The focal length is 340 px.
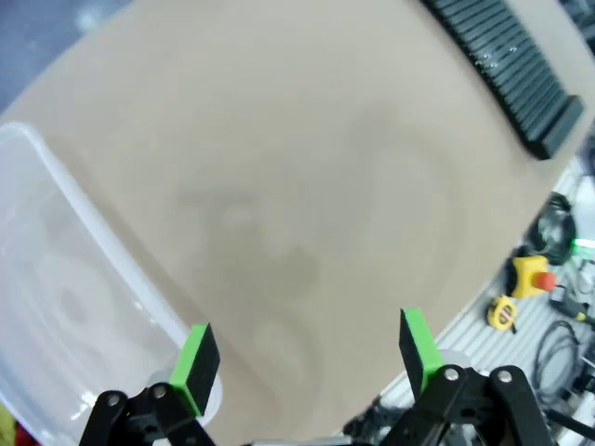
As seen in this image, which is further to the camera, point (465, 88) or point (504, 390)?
point (465, 88)

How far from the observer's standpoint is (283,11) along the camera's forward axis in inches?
14.39

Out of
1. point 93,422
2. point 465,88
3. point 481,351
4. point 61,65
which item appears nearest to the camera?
point 93,422

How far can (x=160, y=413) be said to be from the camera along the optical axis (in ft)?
0.296

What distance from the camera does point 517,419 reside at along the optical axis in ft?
0.229

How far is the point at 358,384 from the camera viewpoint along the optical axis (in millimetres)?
388

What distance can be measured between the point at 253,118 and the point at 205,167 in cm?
7.6

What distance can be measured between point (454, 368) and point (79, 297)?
0.376 meters

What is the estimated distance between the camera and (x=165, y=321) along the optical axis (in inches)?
13.47

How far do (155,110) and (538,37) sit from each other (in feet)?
2.176

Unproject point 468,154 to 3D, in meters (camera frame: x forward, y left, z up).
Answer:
(0.414, -0.234, 0.101)

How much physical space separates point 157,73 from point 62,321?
30.9cm

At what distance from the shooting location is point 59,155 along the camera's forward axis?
31.7 cm

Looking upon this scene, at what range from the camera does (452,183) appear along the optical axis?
40.9 cm

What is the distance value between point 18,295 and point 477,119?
0.653 metres

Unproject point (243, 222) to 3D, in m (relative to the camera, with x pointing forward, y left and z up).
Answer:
(0.359, 0.058, 0.006)

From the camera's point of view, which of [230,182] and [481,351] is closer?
[230,182]

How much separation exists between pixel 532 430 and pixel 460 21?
20.41 inches

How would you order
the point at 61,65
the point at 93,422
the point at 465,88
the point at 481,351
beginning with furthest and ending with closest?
1. the point at 481,351
2. the point at 465,88
3. the point at 61,65
4. the point at 93,422

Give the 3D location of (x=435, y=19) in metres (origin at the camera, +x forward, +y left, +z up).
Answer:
(0.406, -0.206, 0.310)

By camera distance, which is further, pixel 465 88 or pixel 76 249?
pixel 465 88

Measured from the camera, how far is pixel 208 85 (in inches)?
13.81

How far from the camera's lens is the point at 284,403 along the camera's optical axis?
36.9cm
